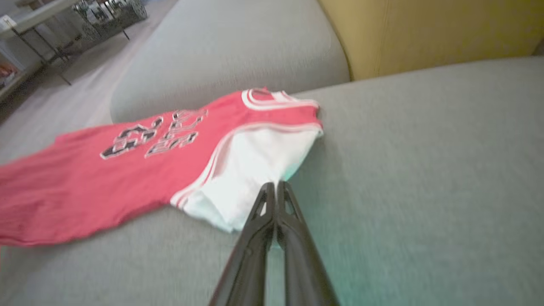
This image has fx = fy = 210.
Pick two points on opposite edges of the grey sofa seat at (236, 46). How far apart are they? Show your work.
Real size ~ 51.7 cm
Endpoints: (131, 64), (332, 30)
Size in pixels = sqrt((332 - 131)**2 + (64 - 30)**2) = 204 px
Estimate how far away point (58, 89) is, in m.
1.568
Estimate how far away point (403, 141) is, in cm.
20.5
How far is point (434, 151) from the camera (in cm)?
19.1
